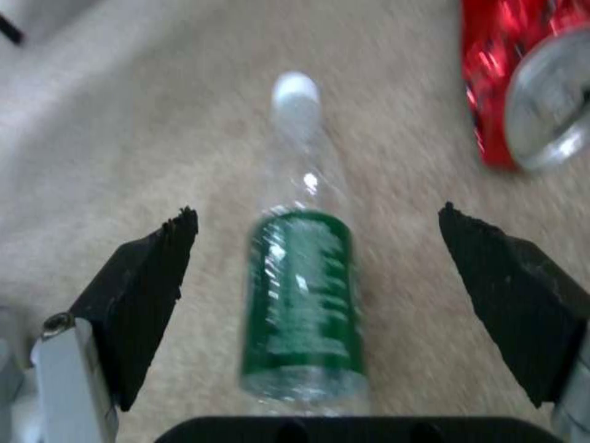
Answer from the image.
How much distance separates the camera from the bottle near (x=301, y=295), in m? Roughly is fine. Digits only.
0.12

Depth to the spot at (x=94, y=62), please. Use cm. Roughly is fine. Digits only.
38

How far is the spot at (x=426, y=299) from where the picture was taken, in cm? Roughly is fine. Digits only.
15

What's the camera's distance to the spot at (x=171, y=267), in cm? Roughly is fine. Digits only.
10

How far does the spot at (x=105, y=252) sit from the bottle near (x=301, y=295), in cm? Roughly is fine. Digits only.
21

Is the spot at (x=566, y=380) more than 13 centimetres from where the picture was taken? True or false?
false

